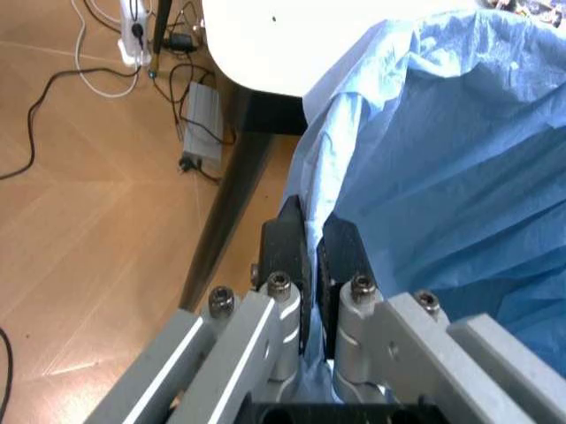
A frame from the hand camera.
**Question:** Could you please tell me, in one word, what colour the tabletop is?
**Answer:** White

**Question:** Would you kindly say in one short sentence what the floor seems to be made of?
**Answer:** The floor seems to be made of wood.

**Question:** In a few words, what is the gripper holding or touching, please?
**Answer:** The edge of a thin blue sheet

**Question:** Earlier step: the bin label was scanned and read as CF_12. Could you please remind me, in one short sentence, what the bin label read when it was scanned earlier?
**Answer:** The bin label read CF_12.

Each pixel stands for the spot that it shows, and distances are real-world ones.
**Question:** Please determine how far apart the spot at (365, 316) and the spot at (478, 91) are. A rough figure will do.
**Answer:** 14 centimeters

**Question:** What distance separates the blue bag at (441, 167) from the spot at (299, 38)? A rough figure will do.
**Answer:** 12 centimeters

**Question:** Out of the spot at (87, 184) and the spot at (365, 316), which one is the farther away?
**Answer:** the spot at (87, 184)

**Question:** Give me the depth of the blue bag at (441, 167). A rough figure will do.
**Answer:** 19 centimeters

